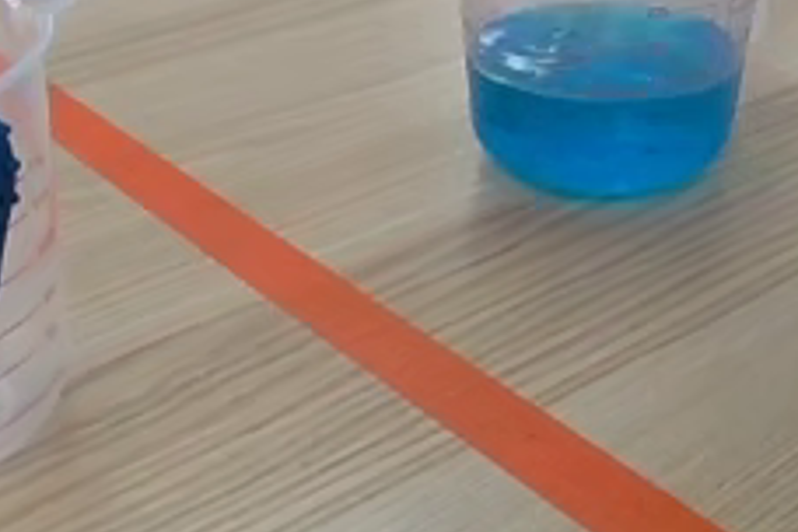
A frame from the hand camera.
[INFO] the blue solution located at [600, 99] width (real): 7.3cm
